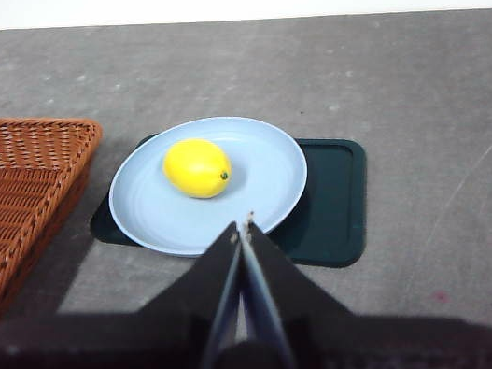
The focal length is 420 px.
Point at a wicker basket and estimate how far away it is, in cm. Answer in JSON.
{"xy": [12, 176], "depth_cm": 48.9}
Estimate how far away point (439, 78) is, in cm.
54.2
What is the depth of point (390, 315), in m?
0.319
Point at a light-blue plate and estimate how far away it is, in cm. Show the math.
Pixel: (170, 222)
Edge pixels: (113, 215), (301, 152)
Size in the image = √((301 - 113)² + (215 - 152)²) = 198 px
Actual size ≈ 19.1 cm
Depth = focal length × actual size / size in the image = 420 × 19.1 / 198 = 40.5 cm
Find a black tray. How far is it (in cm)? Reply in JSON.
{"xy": [321, 233], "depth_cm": 37.7}
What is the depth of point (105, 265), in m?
0.389
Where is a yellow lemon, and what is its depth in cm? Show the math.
Pixel: (197, 166)
Edge pixels: (170, 149), (225, 185)
Size in the image = √((225 - 170)² + (185 - 149)²) = 66 px
Actual size ≈ 6.6 cm
Depth = focal length × actual size / size in the image = 420 × 6.6 / 66 = 42.0 cm
